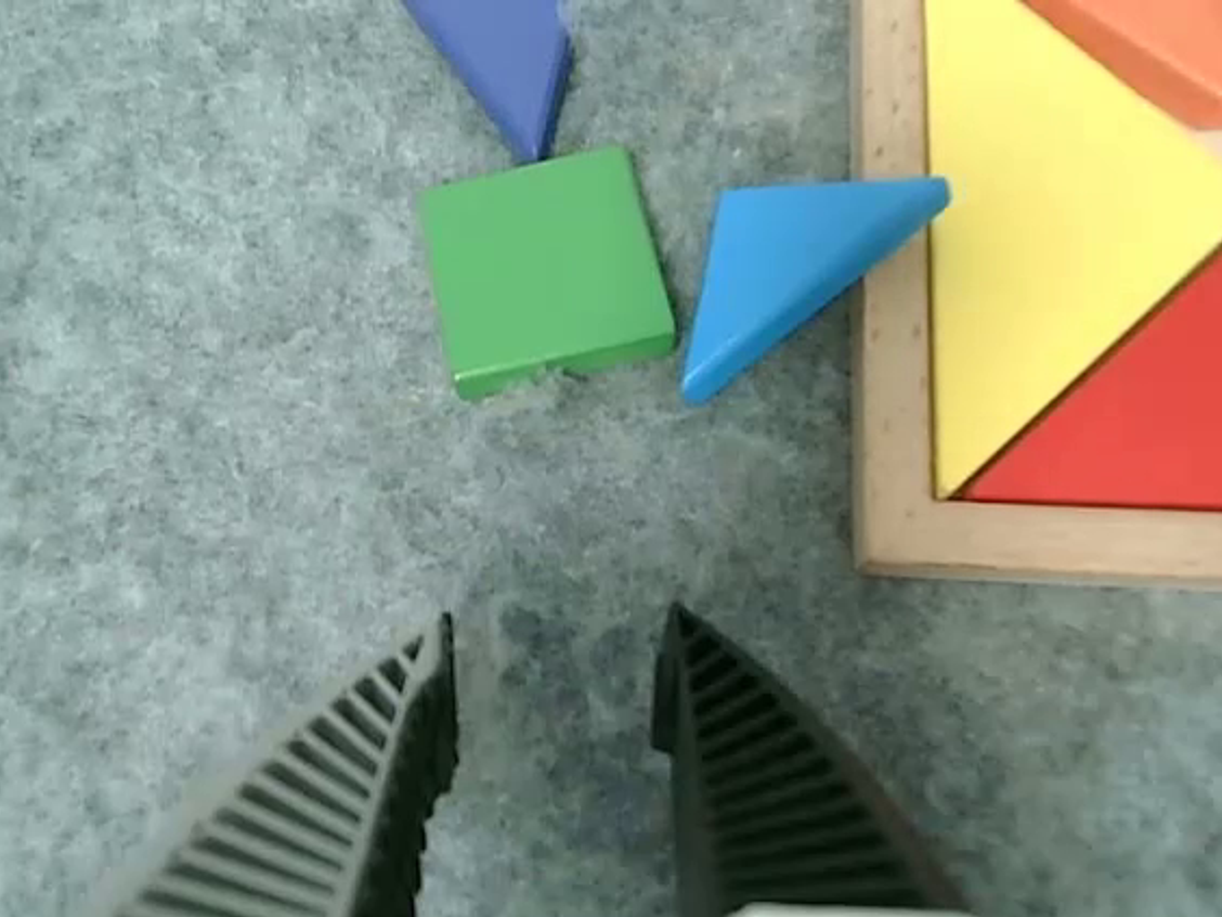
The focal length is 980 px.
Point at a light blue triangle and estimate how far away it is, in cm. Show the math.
Pixel: (794, 259)
Endpoints: (733, 188), (826, 305)
Span in pixels = √((826 - 733)² + (305 - 188)²) = 149 px
Actual span ≈ 2.4 cm
Depth = focal length · actual span / span in pixels = 980 · 2.4 / 149 = 15.8 cm
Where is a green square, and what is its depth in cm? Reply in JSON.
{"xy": [544, 267], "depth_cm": 15.4}
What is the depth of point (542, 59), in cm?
16.3
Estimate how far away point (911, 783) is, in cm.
14.3
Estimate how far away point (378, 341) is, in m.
0.165
